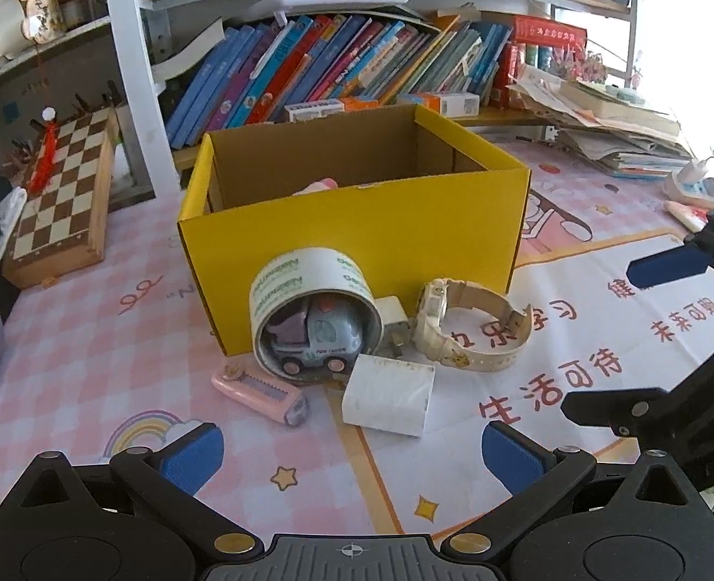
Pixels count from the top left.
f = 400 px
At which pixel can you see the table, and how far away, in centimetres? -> (84, 345), 31.1cm
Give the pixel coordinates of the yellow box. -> (353, 237)
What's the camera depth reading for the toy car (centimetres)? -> 24.7cm
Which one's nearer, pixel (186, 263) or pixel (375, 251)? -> Pixel (375, 251)
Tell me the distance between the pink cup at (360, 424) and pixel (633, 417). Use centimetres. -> Not in view
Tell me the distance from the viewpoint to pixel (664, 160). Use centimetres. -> 52.5cm
